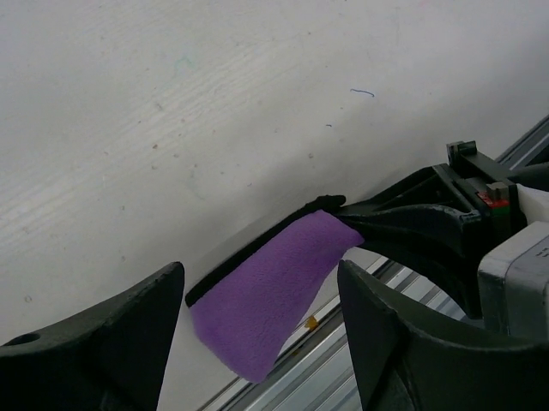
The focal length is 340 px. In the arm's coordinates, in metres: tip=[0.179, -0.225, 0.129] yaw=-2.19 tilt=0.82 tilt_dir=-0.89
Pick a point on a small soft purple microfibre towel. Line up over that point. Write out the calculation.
Small soft purple microfibre towel: at (244, 318)
Spot straight below the gripper: (225, 230)
Gap right in the picture ≈ 0.006 m
Gap up in the picture ≈ -0.056 m
Picture right, in the arm's axes = (cos(yaw), sin(yaw)) = (cos(-2.19), sin(-2.19)) = (-0.580, -0.814)
Picture up, in the arm's axes = (-sin(yaw), cos(yaw)) = (0.814, -0.580)
Move = gap right × picture right + gap up × picture up = 0.006 × (-0.580, -0.814) + (-0.056) × (0.814, -0.580) = (-0.049, 0.028) m
New position = tip + move = (0.179, -0.225) + (-0.049, 0.028) = (0.130, -0.197) m
Distance to move = √((-0.049)² + 0.028²) = 0.056 m
Lined up already (within 0.02 m)? 0.056 ≥ 0.02, so no
